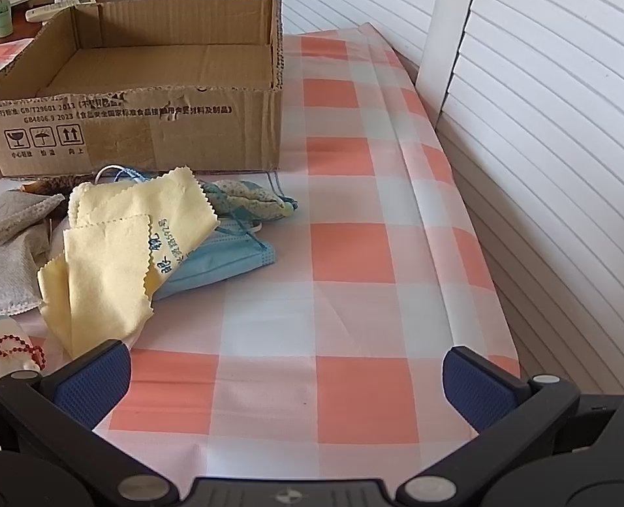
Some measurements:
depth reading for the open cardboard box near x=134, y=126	337mm
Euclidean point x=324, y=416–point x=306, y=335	54mm
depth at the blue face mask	301mm
